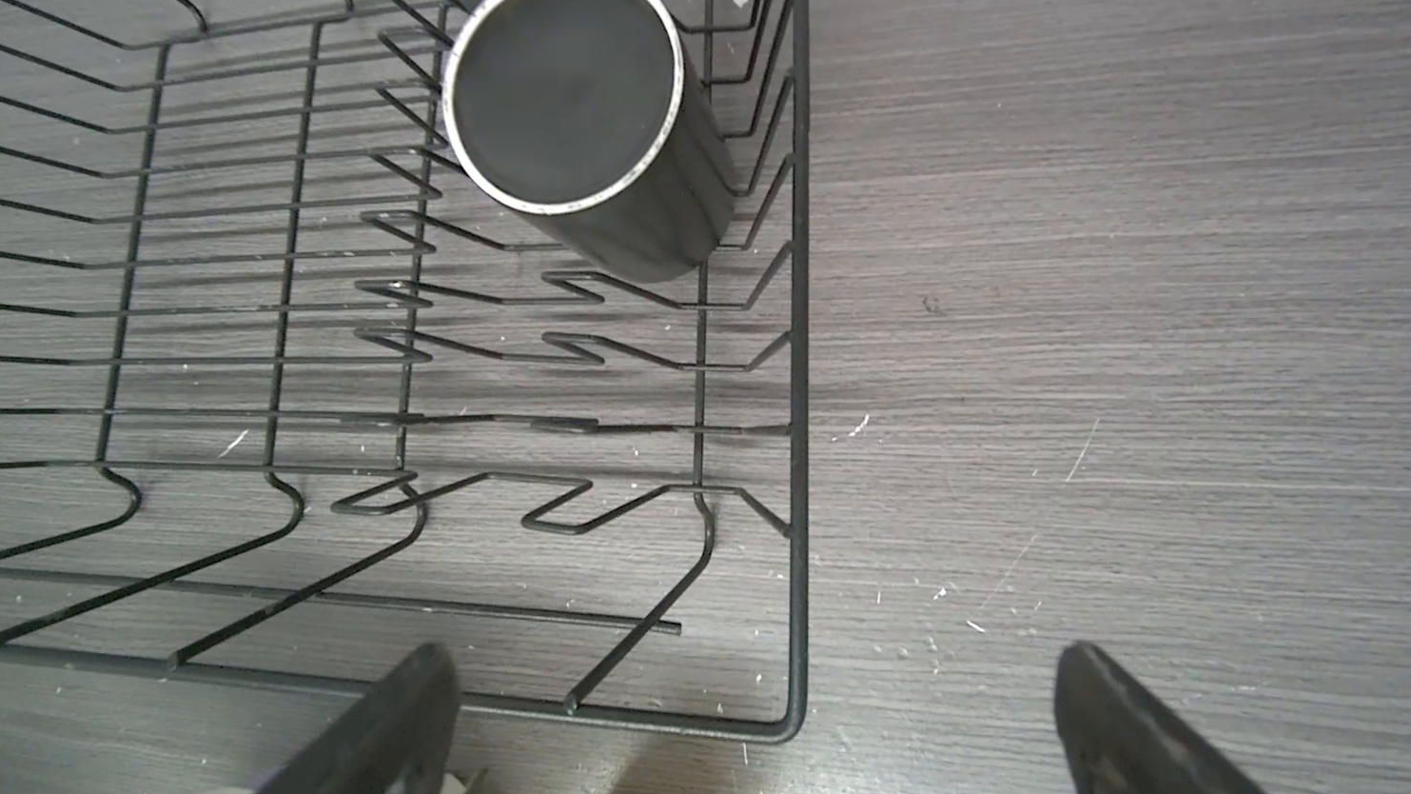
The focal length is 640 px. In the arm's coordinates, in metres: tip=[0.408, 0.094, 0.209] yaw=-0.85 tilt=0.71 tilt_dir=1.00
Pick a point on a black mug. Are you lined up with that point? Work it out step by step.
Black mug: pixel (581, 129)
Going straight down, the gripper lands at: (871, 528)
Gap right in the picture ~ -0.078 m
Gap up in the picture ~ 0.123 m
Picture right, in the arm's axes = (cos(yaw), sin(yaw)) = (cos(-0.85), sin(-0.85)) = (0.660, -0.751)
Picture up, in the arm's axes = (-sin(yaw), cos(yaw)) = (0.751, 0.660)
Move = gap right * picture right + gap up * picture up = -0.078 * (0.660, -0.751) + 0.123 * (0.751, 0.660) = (0.041, 0.140) m
Goal = tip + move = (0.408, 0.094) + (0.041, 0.140) = (0.449, 0.234) m
Distance to move = sqrt(0.041**2 + 0.140**2) = 0.146 m
Lined up (within 0.02 m)? 0.146 >= 0.02, so no
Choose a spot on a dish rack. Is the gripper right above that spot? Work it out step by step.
Dish rack: pixel (232, 324)
Going straight down, the gripper lands at: (871, 528)
Gap right in the picture ~ -0.348 m
Gap up in the picture ~ 0.093 m
Picture right, in the arm's axes = (cos(yaw), sin(yaw)) = (cos(-0.85), sin(-0.85)) = (0.660, -0.751)
Picture up, in the arm's axes = (-sin(yaw), cos(yaw)) = (0.751, 0.660)
Move = gap right * picture right + gap up * picture up = -0.348 * (0.660, -0.751) + 0.093 * (0.751, 0.660) = (-0.160, 0.323) m
Goal = tip + move = (0.408, 0.094) + (-0.160, 0.323) = (0.248, 0.417) m
Distance to move = sqrt((-0.160)**2 + 0.323**2) = 0.360 m
Lined up (within 0.02 m)? 0.360 >= 0.02, so no
